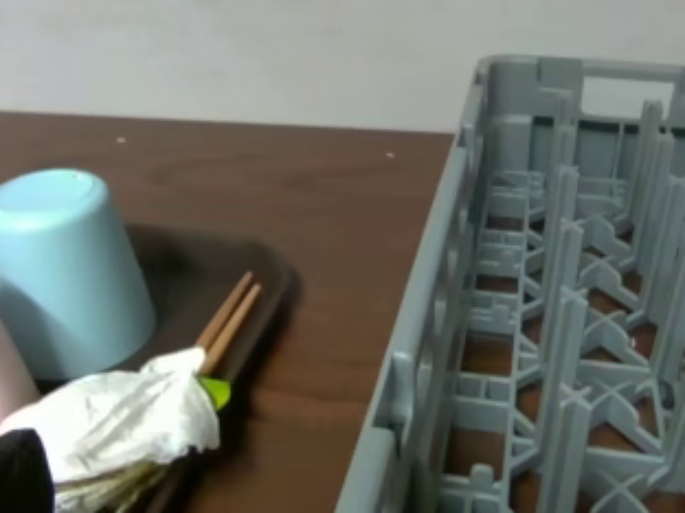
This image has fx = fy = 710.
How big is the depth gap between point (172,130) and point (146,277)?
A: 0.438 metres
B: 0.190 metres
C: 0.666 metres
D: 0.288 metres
B
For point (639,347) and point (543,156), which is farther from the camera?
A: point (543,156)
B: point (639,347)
A
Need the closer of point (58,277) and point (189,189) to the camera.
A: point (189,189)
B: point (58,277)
B
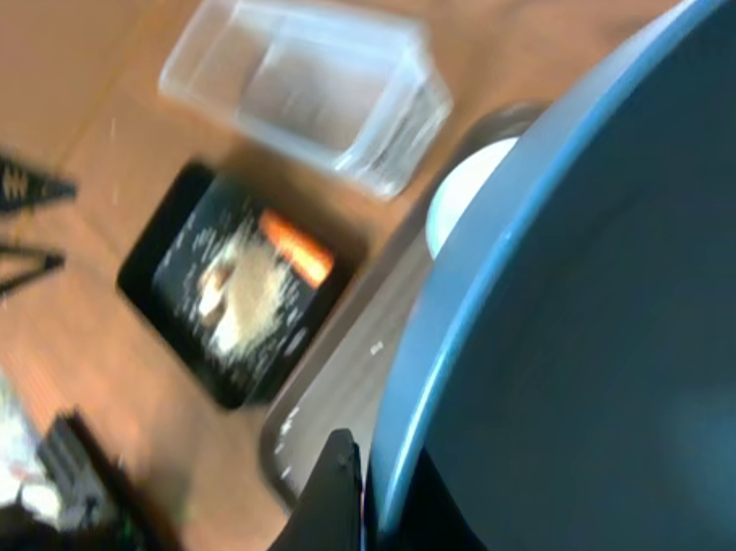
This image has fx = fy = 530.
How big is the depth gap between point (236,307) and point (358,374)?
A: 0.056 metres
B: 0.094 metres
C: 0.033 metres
B
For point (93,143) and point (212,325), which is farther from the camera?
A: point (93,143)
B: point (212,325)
A
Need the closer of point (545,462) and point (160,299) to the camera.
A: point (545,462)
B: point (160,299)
A
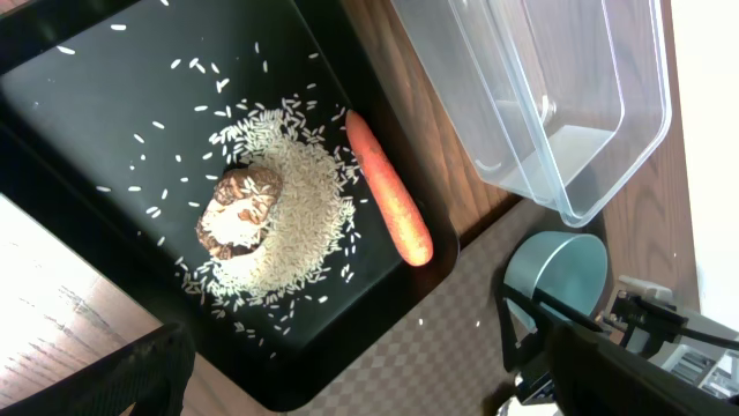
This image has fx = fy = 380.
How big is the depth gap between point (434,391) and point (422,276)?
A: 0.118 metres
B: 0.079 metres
B
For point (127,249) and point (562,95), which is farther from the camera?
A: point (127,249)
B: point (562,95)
B
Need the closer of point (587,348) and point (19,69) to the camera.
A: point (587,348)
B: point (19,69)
A
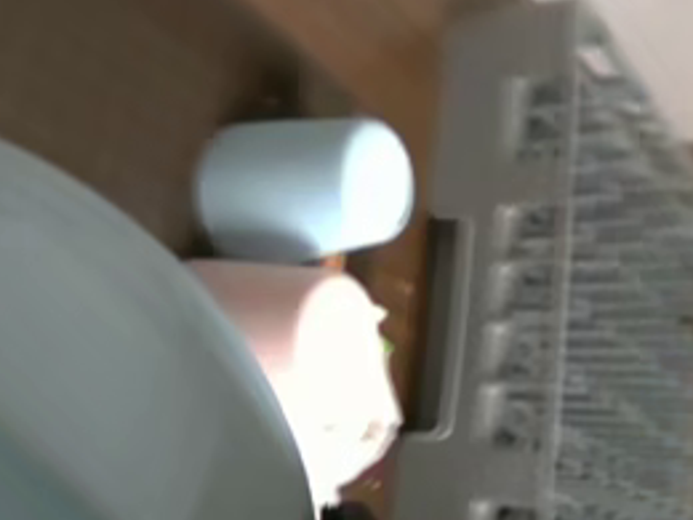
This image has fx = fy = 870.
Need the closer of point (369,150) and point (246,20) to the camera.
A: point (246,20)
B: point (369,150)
B
